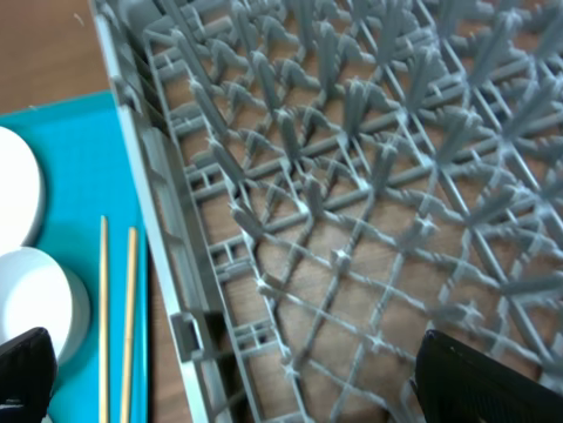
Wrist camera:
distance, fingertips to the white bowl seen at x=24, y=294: 34.9 cm
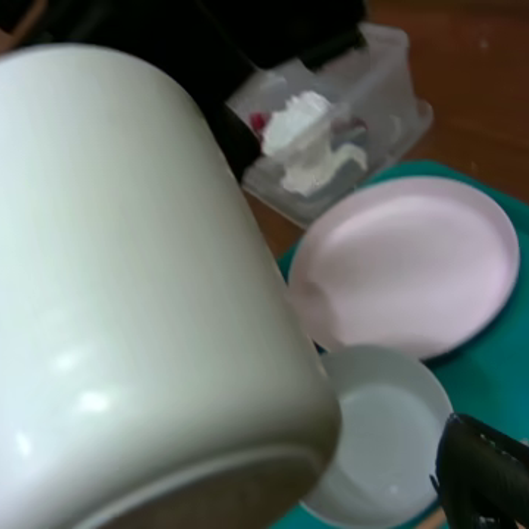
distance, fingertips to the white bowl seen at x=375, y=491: 27.9 cm
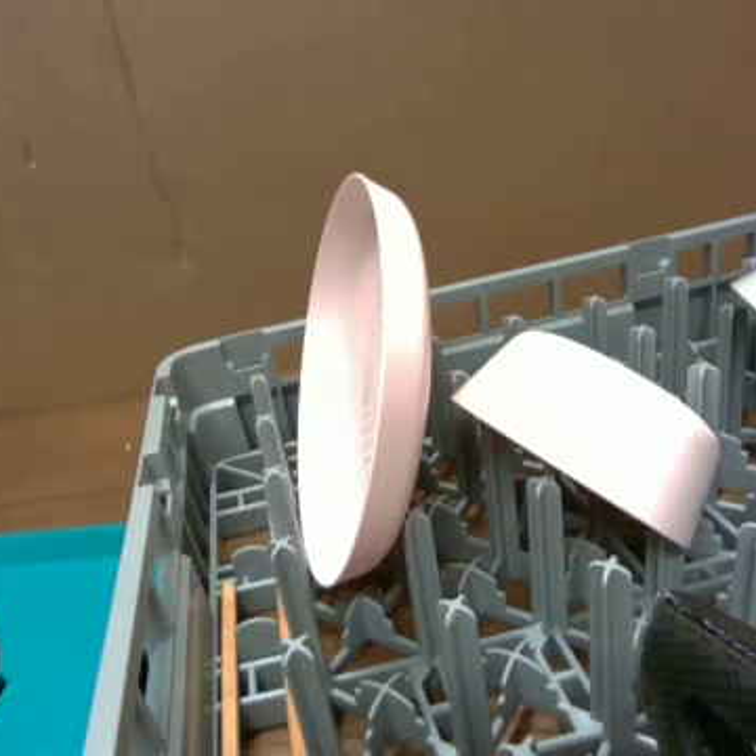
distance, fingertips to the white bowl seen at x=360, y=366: 27.8 cm
